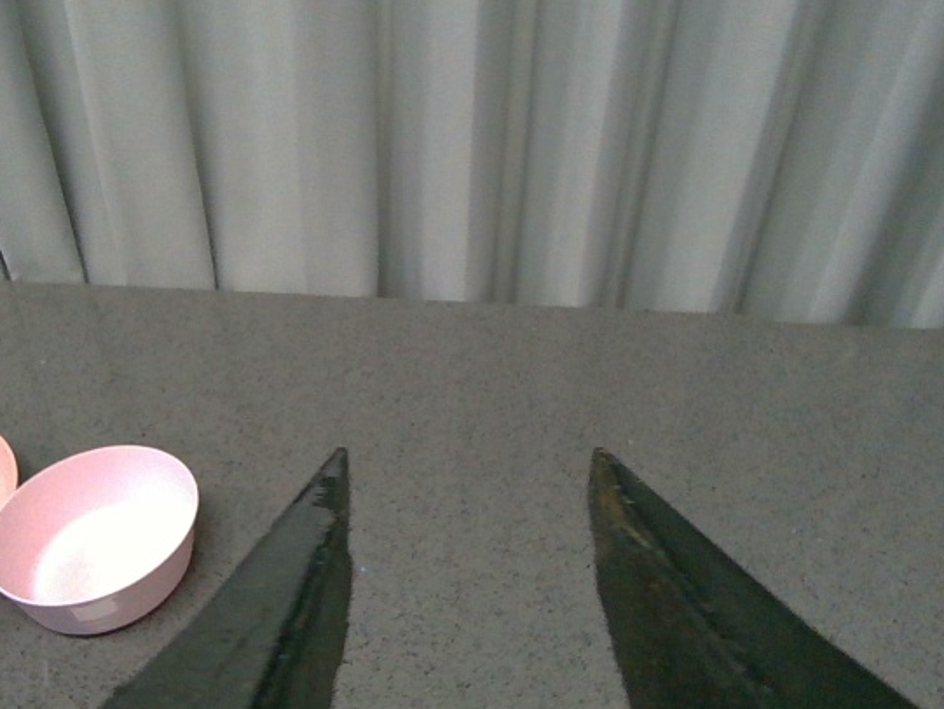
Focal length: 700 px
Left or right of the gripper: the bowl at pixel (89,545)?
Left, judging by the image.

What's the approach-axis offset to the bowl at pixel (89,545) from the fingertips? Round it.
Close to 23 cm.

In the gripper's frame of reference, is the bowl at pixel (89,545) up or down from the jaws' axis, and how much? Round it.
Go 28 cm down.

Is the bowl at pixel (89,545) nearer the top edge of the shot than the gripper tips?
No.

